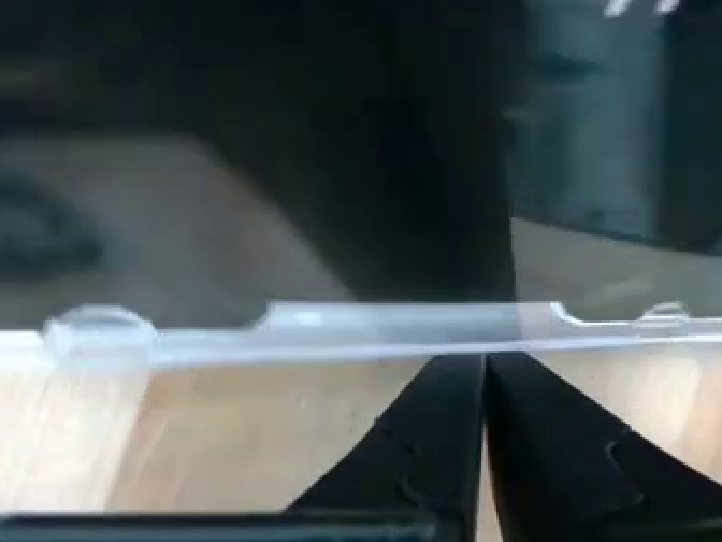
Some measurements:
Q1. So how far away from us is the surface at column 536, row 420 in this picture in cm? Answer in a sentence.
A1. The distance from the camera to the surface at column 536, row 420 is 7.7 cm.

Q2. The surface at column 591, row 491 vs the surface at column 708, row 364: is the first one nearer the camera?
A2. Yes

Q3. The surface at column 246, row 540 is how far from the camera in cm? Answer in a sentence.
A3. From where the picture was taken, the surface at column 246, row 540 is about 3.5 cm away.

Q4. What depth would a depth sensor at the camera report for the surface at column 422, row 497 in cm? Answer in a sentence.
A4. Seen from the camera, the surface at column 422, row 497 lies at a depth of 6.1 cm.

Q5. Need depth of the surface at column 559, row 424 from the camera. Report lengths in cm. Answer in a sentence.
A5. The surface at column 559, row 424 is at a depth of 7.5 cm.

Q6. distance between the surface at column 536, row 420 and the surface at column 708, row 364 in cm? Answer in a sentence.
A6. A string stretched from the surface at column 536, row 420 to the surface at column 708, row 364 would measure 6.3 cm.

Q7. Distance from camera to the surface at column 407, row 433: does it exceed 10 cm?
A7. No

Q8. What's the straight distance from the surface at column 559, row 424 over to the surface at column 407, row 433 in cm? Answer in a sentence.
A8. The distance from the surface at column 559, row 424 to the surface at column 407, row 433 is 1.7 cm.

